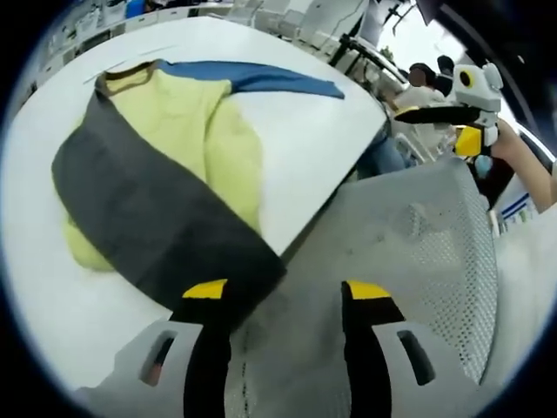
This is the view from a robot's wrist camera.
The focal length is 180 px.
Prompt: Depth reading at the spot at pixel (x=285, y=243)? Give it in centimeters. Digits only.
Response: 17.7

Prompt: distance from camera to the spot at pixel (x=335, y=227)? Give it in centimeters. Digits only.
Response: 20.8

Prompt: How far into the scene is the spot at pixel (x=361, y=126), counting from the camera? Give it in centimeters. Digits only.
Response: 35.4

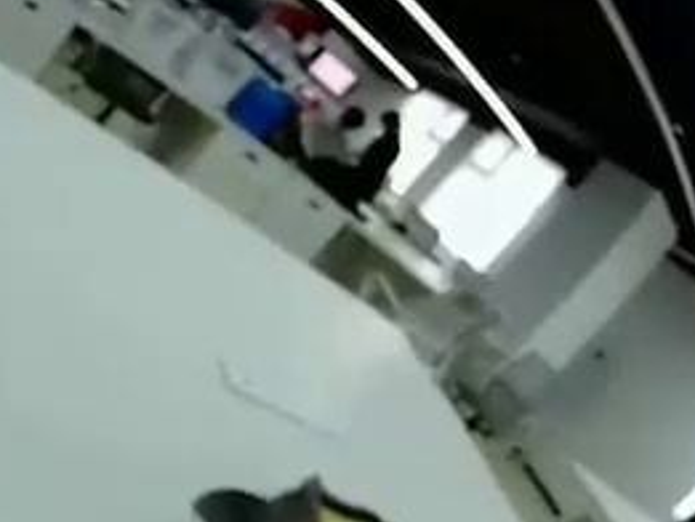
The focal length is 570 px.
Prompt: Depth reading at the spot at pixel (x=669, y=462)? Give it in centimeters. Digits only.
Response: 400.3

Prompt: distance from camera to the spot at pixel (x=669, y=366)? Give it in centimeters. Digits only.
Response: 442.8

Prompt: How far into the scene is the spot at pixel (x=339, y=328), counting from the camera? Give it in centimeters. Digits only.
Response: 109.5

